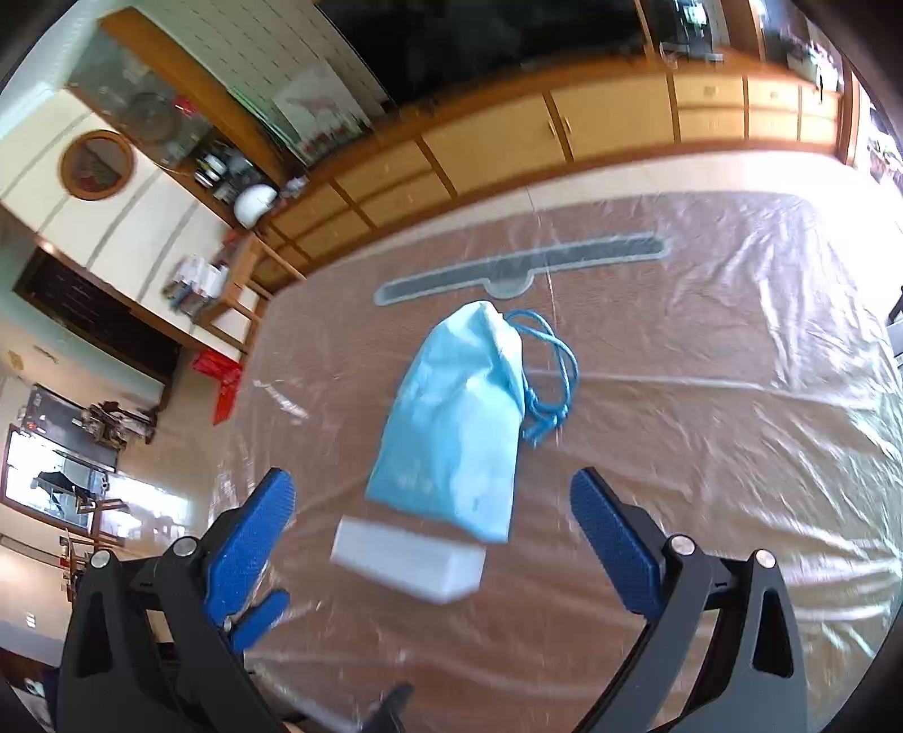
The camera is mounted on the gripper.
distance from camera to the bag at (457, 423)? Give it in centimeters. Roughly 18.9 centimeters
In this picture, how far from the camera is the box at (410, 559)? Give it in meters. Roughly 0.171 meters
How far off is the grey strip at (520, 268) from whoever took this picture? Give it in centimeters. Roughly 27.6 centimeters
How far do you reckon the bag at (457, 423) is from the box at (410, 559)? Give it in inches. Roughly 3.2 inches
